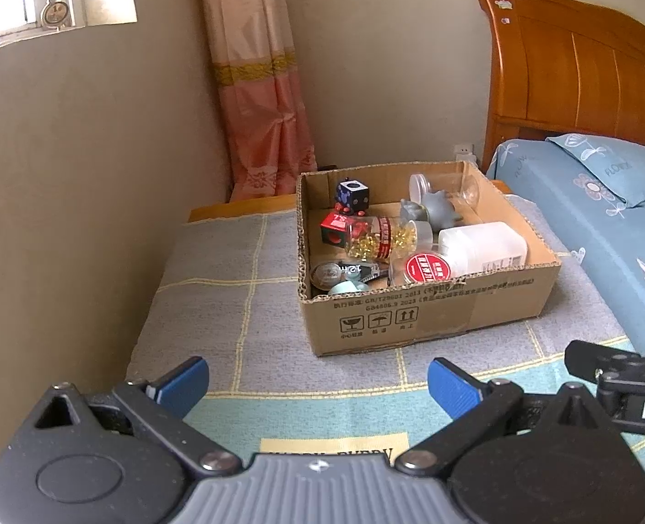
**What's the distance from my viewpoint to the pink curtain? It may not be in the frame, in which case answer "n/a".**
about 85.9 centimetres

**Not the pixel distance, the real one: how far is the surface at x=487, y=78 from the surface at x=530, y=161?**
about 44.6 centimetres

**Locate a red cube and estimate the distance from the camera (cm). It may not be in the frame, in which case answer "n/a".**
x=336, y=231, 39.7 centimetres

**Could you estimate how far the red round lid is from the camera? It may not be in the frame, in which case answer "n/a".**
about 31.4 centimetres

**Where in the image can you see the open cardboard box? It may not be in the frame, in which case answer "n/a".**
x=432, y=320

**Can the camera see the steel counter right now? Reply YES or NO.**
NO

